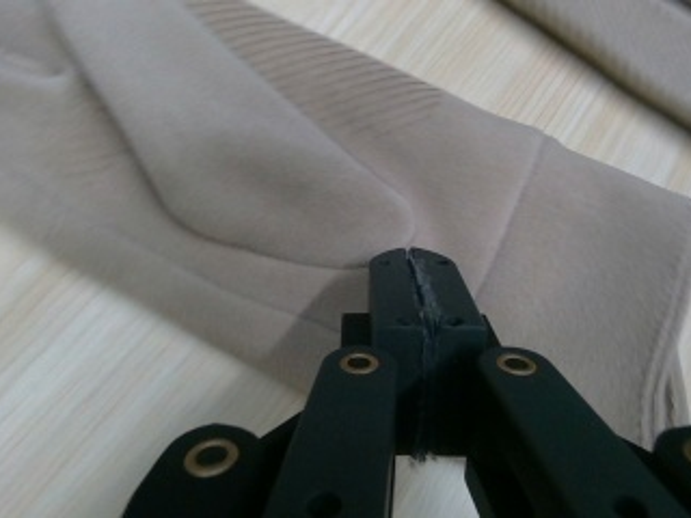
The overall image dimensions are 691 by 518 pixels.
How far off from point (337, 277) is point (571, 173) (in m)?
0.073

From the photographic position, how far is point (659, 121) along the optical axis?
5.90 inches

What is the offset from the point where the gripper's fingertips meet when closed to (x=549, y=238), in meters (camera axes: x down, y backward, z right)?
(-0.013, -0.001, 0.036)

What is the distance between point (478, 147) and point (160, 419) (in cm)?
10.2

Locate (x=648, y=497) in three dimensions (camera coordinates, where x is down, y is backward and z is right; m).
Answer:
(0.025, -0.047, 0.032)

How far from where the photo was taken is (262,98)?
0.119 m

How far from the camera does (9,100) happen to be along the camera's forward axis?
105mm

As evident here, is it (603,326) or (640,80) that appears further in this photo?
(640,80)

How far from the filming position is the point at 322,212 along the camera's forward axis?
4.19 inches

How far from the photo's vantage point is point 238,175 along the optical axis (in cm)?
10.5

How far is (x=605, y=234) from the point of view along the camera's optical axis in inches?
4.62

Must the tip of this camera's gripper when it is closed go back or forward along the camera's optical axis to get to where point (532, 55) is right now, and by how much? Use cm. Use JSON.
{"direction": "forward", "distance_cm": 4.1}

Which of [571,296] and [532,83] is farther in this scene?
[532,83]

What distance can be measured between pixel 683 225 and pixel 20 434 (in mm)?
180

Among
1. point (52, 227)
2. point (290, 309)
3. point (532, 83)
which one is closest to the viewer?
point (290, 309)

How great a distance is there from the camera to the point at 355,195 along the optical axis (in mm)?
109

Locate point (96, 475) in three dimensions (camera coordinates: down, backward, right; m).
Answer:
(0.046, -0.102, -0.053)

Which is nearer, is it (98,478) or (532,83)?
(98,478)

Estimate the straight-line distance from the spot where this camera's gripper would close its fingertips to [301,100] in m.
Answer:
0.056

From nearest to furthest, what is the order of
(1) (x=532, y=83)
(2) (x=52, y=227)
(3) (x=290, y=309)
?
(3) (x=290, y=309) → (2) (x=52, y=227) → (1) (x=532, y=83)

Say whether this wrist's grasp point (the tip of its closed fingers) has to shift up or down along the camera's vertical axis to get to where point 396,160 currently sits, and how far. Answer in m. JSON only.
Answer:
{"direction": "up", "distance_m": 0.033}

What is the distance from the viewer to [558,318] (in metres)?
0.104

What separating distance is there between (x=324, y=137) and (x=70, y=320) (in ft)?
0.244

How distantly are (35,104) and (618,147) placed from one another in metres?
0.160

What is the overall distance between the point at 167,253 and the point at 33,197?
1.93 inches

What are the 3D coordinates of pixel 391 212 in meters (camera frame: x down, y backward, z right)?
(-0.011, -0.110, 0.011)

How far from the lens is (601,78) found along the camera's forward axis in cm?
15.3
